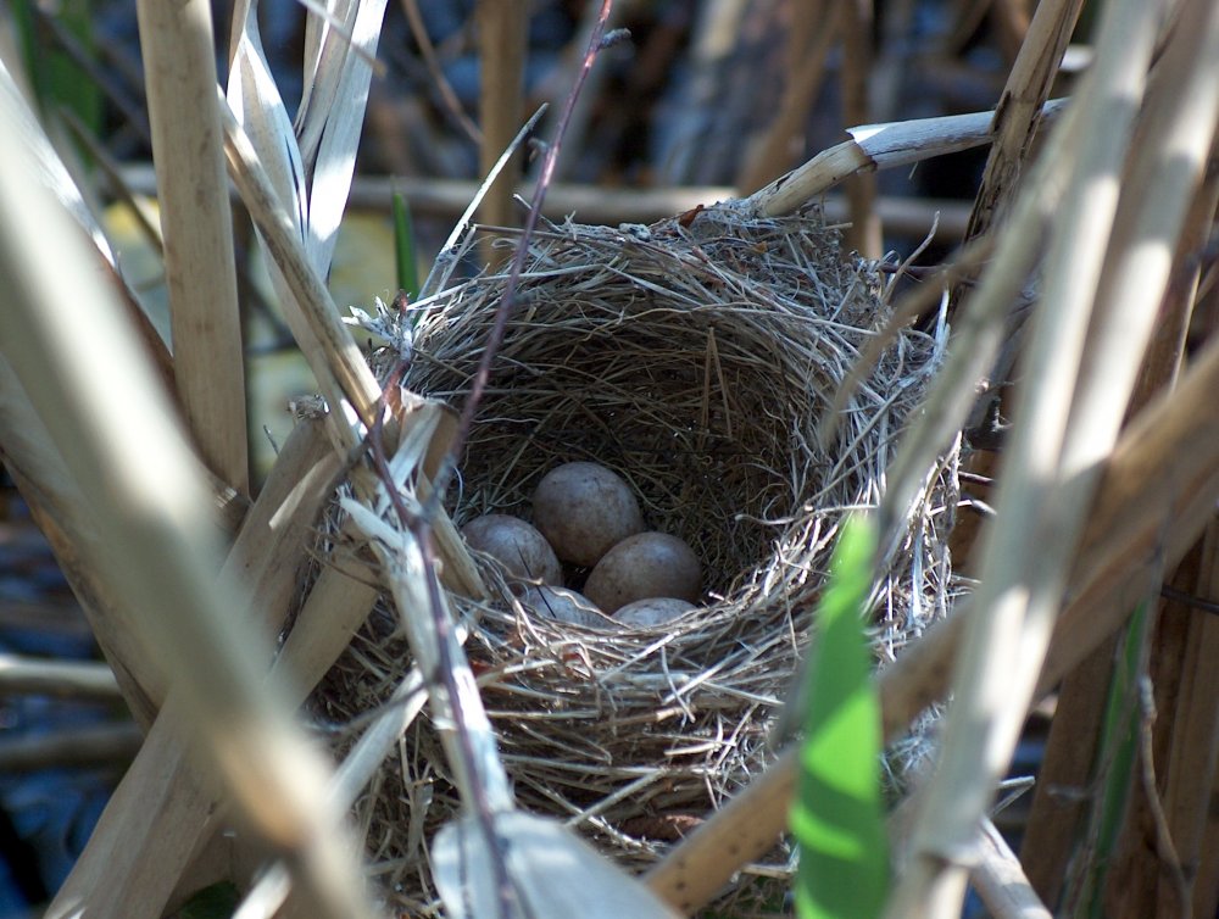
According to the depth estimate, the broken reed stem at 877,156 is 365 millimetres from the camera.
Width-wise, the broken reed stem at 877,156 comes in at 9 millimetres.
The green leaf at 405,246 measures 4 millimetres across.
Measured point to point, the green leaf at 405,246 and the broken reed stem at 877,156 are 105 millimetres apart.
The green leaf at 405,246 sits 416 millimetres from the camera.
